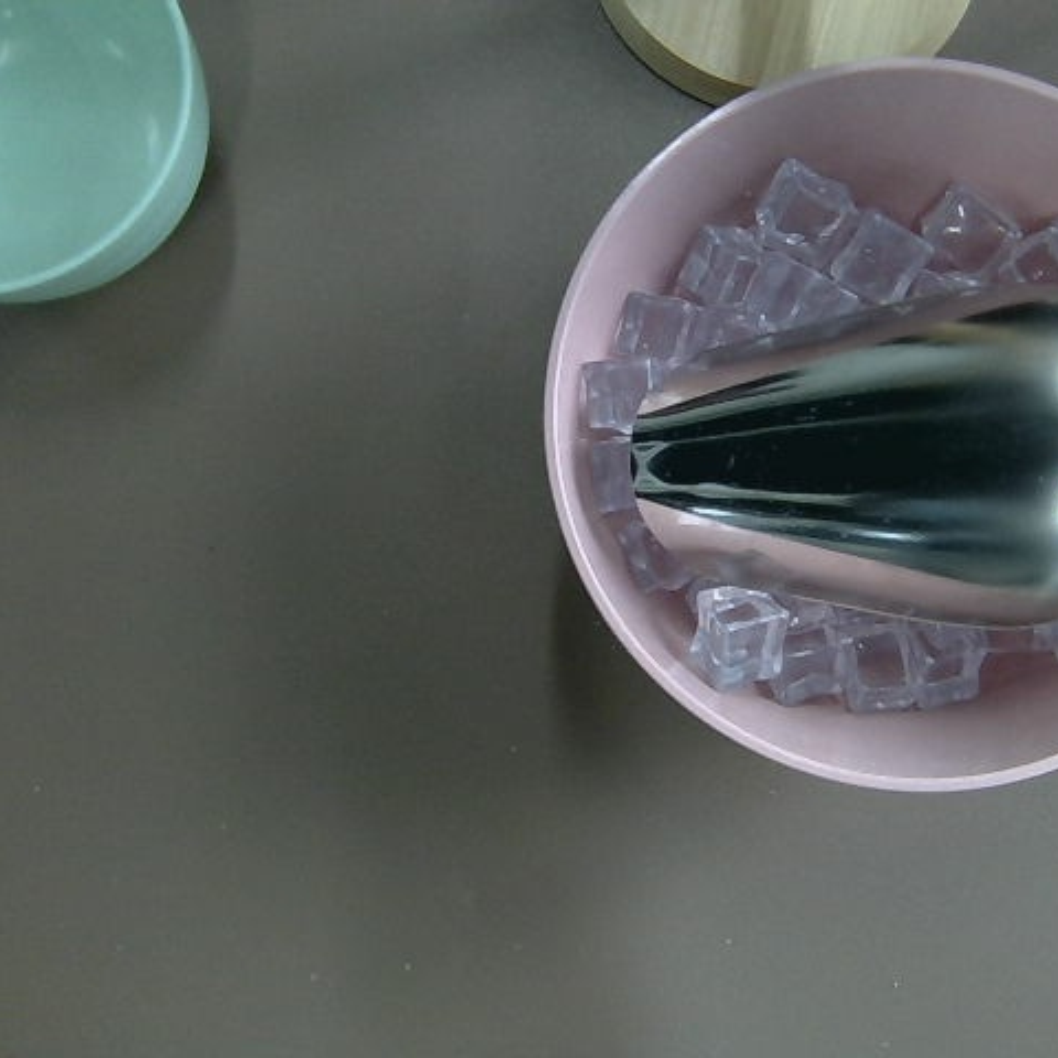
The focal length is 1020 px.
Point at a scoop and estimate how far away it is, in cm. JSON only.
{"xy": [968, 457], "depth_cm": 26.1}
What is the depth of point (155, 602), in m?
0.365
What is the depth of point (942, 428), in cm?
26.3
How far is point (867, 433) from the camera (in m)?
0.269
